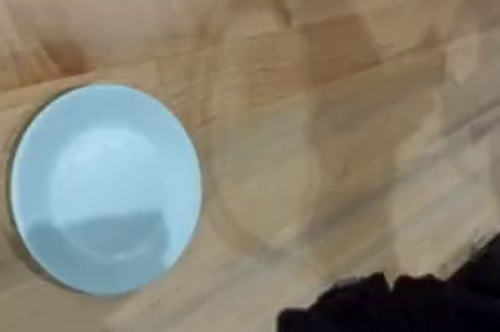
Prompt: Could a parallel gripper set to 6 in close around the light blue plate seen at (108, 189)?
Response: Yes.

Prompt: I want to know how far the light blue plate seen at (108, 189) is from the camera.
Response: About 30.4 cm from the camera.

